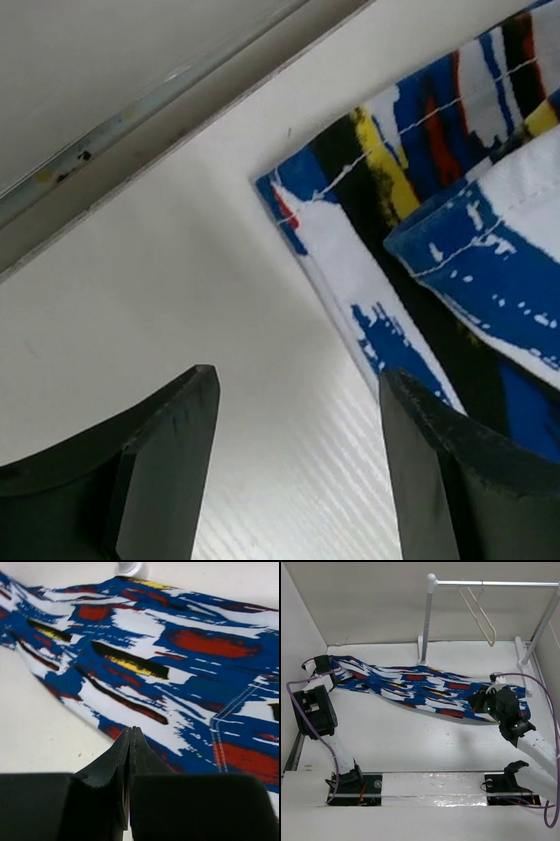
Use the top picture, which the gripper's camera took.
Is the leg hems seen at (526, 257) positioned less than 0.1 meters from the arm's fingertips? Yes.
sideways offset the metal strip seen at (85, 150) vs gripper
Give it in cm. 6.8 to the left
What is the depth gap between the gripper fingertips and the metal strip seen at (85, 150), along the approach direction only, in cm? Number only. 6.6
